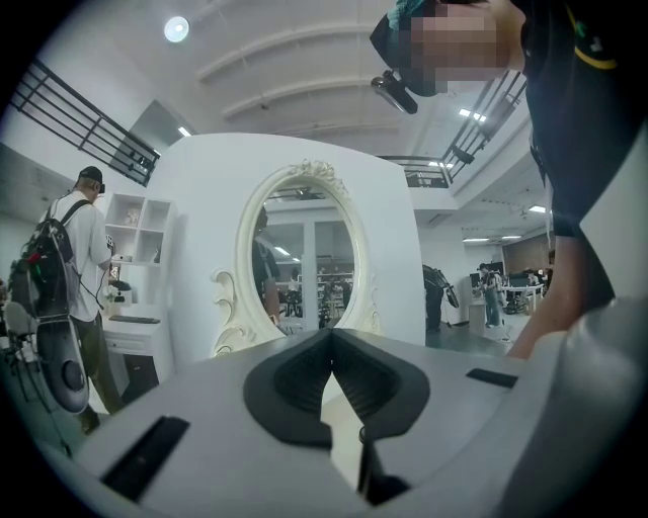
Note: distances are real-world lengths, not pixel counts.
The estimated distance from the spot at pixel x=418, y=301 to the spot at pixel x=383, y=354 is 98.8 centimeters.
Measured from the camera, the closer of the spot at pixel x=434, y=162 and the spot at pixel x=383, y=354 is the spot at pixel x=383, y=354.
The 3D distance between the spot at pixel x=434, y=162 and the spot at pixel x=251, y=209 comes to 392.8 centimeters.
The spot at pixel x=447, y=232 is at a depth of 315.3 centimeters.
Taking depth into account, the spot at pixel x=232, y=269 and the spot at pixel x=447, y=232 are 430.0 centimeters apart.
